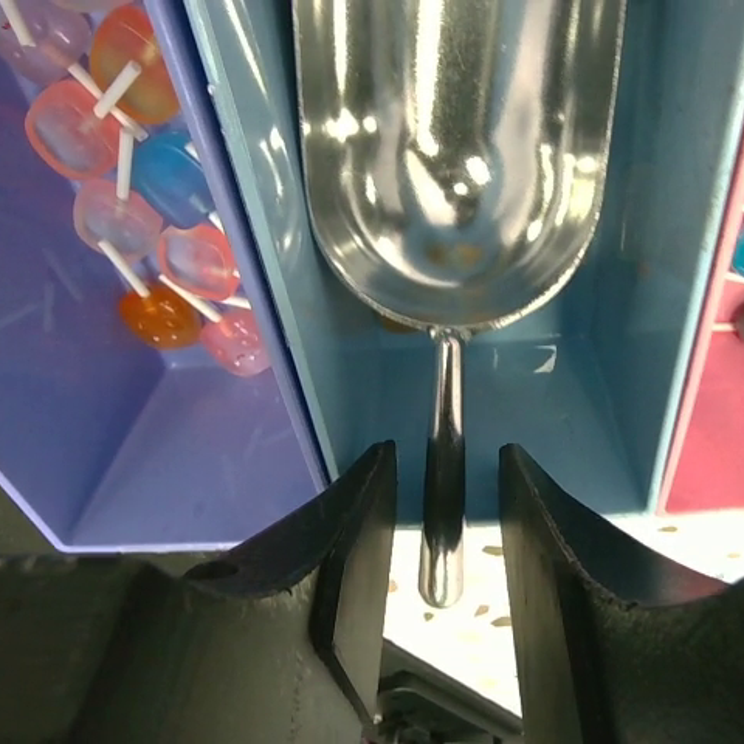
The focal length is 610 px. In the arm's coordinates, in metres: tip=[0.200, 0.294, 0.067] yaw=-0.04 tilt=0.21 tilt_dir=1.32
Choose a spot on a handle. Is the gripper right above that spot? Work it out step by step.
Handle: at (440, 569)
Going straight down, the gripper lands at: (445, 454)
Offset right in the image ≈ -0.002 m
Offset up in the image ≈ -0.012 m
Image right, in the arm's axes = (cos(yaw), sin(yaw)) = (cos(-0.04), sin(-0.04)) = (0.999, -0.040)
Image up, in the arm's axes = (-sin(yaw), cos(yaw)) = (0.040, 0.999)
Move = offset right × image right + offset up × image up = -0.002 × (0.999, -0.040) + (-0.012) × (0.040, 0.999) = (-0.002, -0.012) m
Target = tip + move = (0.200, 0.294) + (-0.002, -0.012) = (0.198, 0.282) m
Length of the move = √((-0.002)² + (-0.012)²) = 0.012 m
Lined up (within 0.02 m)? 0.012 < 0.02, so yes
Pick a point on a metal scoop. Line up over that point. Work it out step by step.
Metal scoop: at (458, 117)
Going straight down, the gripper lands at: (445, 454)
Offset right in the image ≈ 0.003 m
Offset up in the image ≈ 0.078 m
Image right, in the arm's axes = (cos(yaw), sin(yaw)) = (cos(-0.04), sin(-0.04)) = (0.999, -0.040)
Image up, in the arm's axes = (-sin(yaw), cos(yaw)) = (0.040, 0.999)
Move = offset right × image right + offset up × image up = 0.003 × (0.999, -0.040) + 0.078 × (0.040, 0.999) = (0.006, 0.078) m
Target = tip + move = (0.200, 0.294) + (0.006, 0.078) = (0.206, 0.372) m
Length of the move = √(0.006² + 0.078²) = 0.078 m
Lined up to begin with (within 0.02 m)? 0.078 ≥ 0.02, so no
